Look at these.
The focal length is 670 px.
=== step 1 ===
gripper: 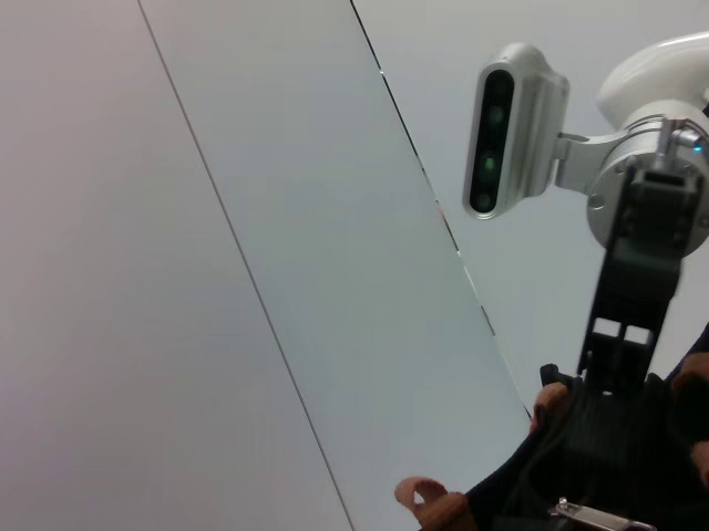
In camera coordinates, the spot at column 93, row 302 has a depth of 0.508 m.
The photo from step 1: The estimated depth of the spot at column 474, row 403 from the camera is 0.879 m.
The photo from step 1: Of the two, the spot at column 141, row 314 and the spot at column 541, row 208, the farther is the spot at column 541, row 208.
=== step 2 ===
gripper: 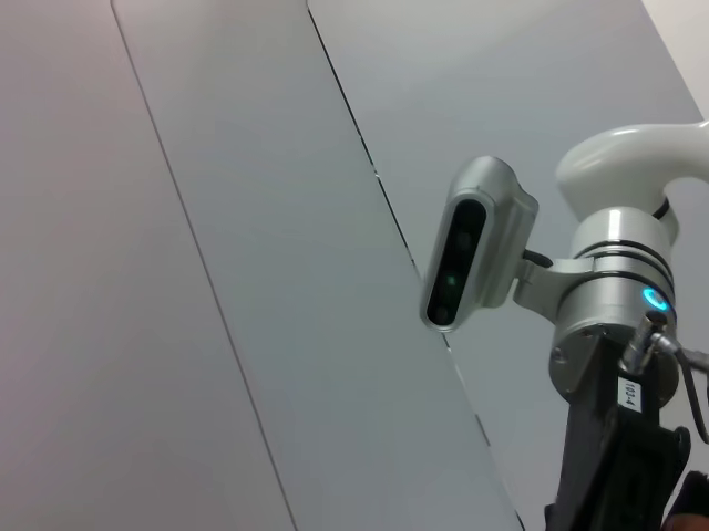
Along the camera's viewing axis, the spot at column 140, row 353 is 0.562 m out.
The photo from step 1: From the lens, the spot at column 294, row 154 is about 0.769 m away.
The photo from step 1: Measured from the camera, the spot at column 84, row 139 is 0.558 m away.
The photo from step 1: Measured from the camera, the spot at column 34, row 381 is 0.455 m away.
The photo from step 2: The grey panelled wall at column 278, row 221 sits 0.794 m from the camera.
